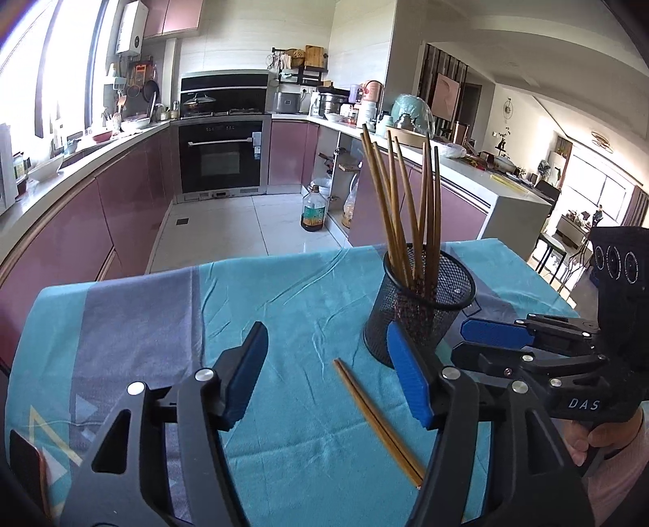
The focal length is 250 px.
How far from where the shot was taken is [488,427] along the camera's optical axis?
0.18m

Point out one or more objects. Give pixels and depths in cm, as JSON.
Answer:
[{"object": "black built-in oven", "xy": [221, 156], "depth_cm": 194.4}, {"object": "turquoise cloth", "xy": [292, 308], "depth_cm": 30.0}]

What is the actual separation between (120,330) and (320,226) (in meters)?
1.72

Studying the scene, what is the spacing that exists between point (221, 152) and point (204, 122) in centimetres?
33.1

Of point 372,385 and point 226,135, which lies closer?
point 372,385

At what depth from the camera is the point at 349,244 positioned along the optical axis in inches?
64.38

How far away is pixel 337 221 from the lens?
70.31 inches

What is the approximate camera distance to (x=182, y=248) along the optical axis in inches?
59.41

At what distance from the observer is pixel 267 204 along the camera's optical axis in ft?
7.07

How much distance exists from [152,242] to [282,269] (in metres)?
1.47

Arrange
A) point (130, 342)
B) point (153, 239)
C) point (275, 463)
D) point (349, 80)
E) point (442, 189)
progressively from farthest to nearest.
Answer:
point (349, 80) → point (153, 239) → point (442, 189) → point (130, 342) → point (275, 463)

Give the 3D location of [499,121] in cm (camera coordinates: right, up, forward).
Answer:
(317.1, 257.2, 322.9)

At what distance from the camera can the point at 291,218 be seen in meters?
2.00

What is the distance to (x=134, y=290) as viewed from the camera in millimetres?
261

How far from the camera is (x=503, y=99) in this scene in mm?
2972

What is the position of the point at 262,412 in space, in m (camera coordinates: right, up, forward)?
(-0.059, -0.137, 0.192)

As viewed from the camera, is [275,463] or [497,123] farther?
[497,123]

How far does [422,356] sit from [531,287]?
0.51m
